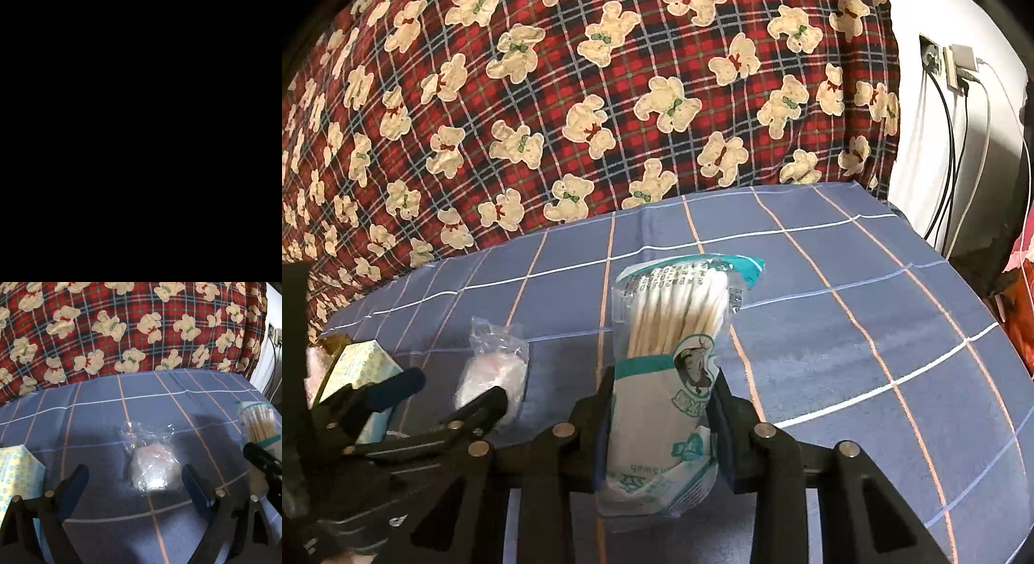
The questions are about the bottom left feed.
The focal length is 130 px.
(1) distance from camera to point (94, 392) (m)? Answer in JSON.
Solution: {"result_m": 0.246}
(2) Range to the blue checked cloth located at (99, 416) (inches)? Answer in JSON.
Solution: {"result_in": 7.7}
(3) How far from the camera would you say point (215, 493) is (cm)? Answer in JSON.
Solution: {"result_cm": 6.4}
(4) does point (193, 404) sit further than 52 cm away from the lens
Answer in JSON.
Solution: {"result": false}
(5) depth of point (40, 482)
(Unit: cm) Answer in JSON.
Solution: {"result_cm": 10.7}
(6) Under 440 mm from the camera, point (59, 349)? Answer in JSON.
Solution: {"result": true}
